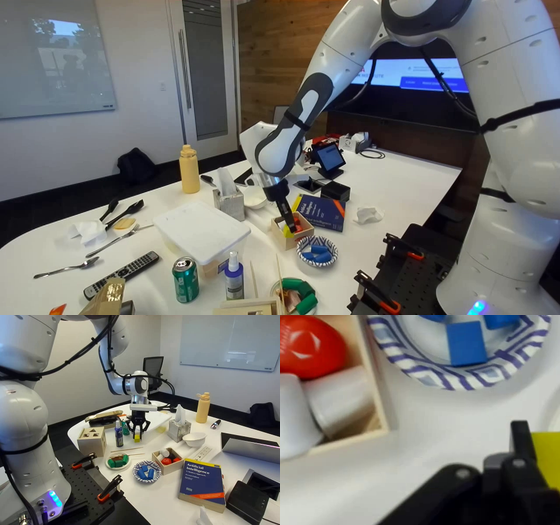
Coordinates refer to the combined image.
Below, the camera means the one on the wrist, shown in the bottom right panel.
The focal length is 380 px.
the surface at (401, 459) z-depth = 34.4 cm
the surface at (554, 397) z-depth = 33.6 cm
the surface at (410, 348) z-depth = 32.1 cm
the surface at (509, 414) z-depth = 33.9 cm
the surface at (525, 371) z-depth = 33.8 cm
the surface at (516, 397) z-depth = 33.8 cm
